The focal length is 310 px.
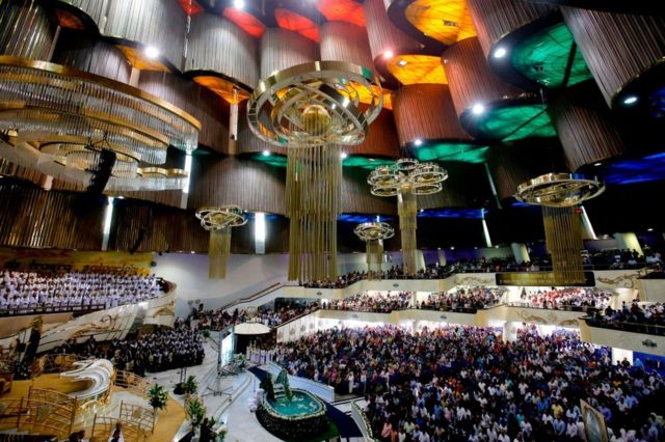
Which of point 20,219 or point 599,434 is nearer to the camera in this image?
point 599,434

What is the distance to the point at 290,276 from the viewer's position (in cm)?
538

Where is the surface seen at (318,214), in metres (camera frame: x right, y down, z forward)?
(-0.25, -0.12, 5.49)

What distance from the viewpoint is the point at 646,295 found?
1459 cm

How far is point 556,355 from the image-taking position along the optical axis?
1442 cm

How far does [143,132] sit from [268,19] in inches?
791

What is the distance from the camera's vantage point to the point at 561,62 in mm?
11406

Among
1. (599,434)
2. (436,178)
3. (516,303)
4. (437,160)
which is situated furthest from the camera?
(437,160)

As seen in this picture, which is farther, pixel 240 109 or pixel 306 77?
pixel 240 109

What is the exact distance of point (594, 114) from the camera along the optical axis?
1194cm

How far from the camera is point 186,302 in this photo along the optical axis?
81.6 ft

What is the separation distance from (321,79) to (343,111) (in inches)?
23.8

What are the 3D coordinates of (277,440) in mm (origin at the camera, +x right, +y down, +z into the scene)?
(-1699, 6844, 9711)

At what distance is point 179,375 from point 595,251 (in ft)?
95.9

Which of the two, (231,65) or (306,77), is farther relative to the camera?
(231,65)

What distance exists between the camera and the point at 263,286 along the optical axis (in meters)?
29.2

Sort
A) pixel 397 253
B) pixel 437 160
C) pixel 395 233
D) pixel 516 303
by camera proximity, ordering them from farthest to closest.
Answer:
pixel 397 253 > pixel 395 233 > pixel 437 160 > pixel 516 303

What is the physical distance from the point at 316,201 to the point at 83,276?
1820 cm

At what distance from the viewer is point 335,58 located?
20359mm

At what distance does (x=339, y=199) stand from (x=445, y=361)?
12008mm

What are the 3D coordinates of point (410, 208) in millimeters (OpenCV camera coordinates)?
(3270, -541, 13000)

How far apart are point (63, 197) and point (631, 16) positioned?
23302mm

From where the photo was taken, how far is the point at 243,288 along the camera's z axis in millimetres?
28000
